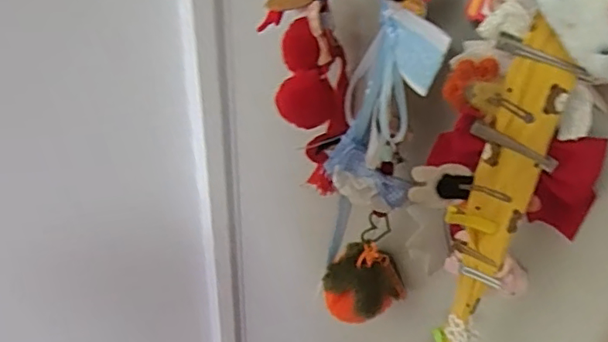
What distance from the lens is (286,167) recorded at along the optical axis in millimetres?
1376

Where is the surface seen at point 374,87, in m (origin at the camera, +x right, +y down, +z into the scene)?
(0.051, -0.061, 0.422)

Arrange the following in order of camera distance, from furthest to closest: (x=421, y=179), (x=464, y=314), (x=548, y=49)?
(x=464, y=314)
(x=421, y=179)
(x=548, y=49)

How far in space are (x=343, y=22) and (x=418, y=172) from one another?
196 mm

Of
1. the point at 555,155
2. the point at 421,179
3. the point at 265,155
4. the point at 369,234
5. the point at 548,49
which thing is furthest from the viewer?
the point at 265,155

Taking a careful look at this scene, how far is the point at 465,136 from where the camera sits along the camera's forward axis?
348 millimetres

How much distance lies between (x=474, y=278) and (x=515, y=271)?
0.029m

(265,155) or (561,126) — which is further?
(265,155)

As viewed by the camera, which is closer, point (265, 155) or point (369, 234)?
point (369, 234)

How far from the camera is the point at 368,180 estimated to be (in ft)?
1.551

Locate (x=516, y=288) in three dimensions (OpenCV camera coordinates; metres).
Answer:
(0.147, 0.082, 0.388)

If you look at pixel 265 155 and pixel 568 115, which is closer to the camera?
pixel 568 115

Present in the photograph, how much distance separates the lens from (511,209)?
35.6 cm

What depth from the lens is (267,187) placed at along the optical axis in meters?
1.502

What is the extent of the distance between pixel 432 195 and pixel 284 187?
1074mm

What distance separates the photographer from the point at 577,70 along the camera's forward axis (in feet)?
0.968

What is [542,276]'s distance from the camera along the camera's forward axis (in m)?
0.408

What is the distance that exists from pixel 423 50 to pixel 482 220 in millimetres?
116

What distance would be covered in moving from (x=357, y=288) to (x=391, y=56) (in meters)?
0.241

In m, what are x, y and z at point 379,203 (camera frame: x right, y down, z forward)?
(0.064, 0.027, 0.489)

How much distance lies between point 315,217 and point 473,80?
114.7 centimetres

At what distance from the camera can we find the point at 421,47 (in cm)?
34.7

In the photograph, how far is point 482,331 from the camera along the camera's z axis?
0.496 meters
